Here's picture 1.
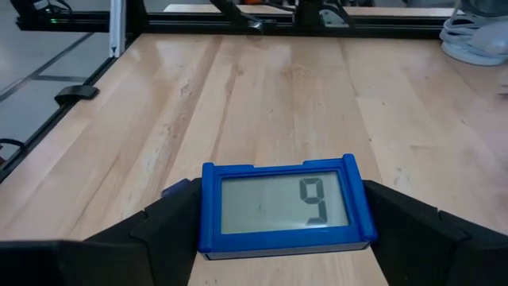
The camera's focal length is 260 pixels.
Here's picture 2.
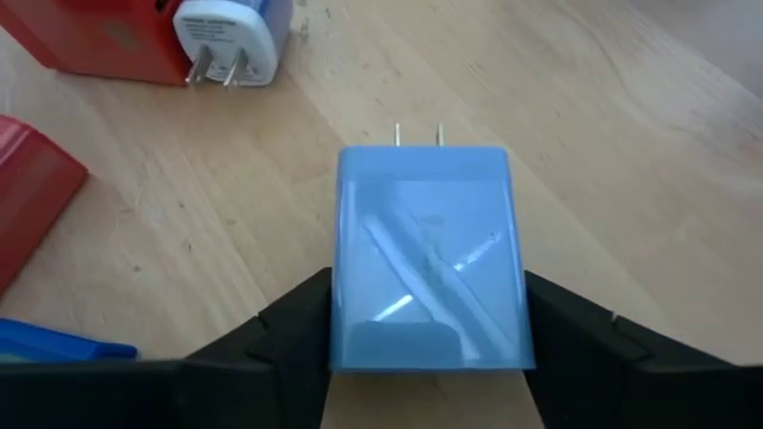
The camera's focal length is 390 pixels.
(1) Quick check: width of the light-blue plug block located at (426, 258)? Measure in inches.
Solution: Something like 1.7 in.
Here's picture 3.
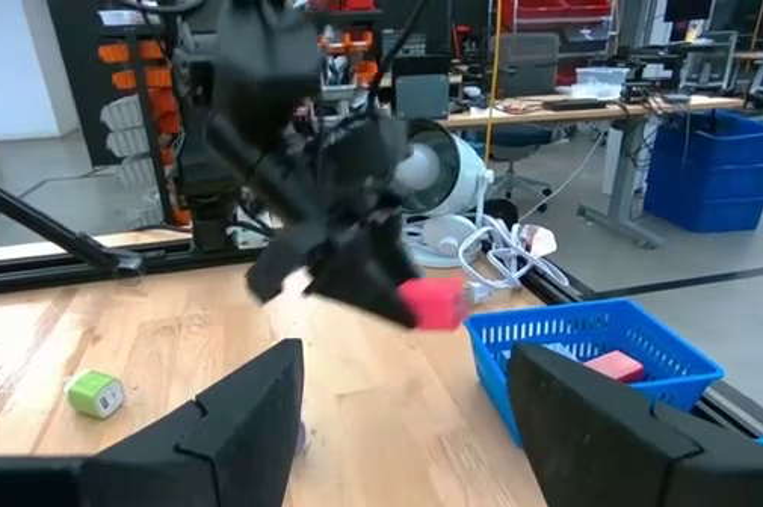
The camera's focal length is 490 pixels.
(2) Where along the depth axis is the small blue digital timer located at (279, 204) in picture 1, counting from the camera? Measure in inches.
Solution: The camera is 3.7 in from the small blue digital timer located at (279, 204) in picture 1.
